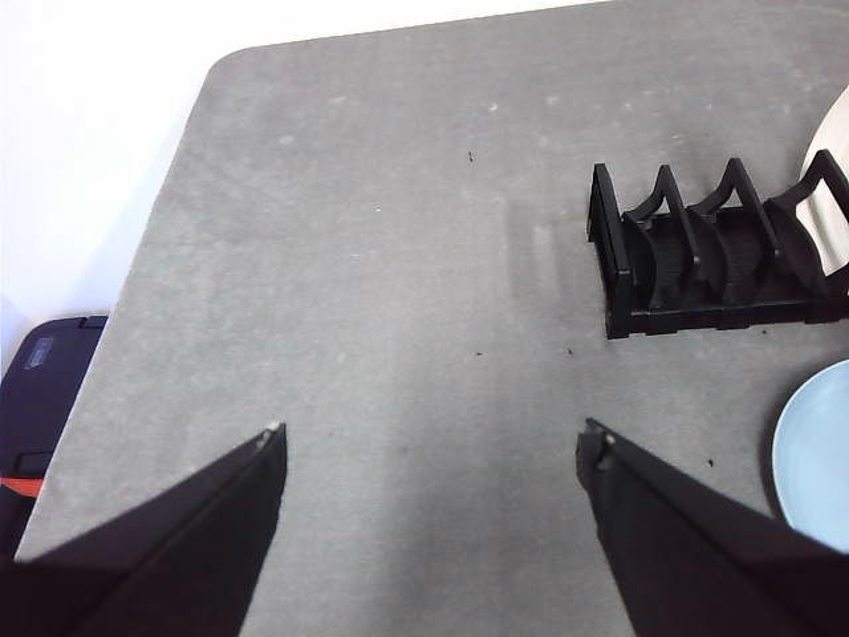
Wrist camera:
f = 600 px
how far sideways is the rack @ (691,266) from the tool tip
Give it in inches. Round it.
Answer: From here, 7in to the right.
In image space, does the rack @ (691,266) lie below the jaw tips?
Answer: No.
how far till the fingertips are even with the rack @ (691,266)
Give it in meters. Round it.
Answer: 0.30m forward.
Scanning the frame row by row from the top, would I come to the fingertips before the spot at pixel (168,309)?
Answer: No.
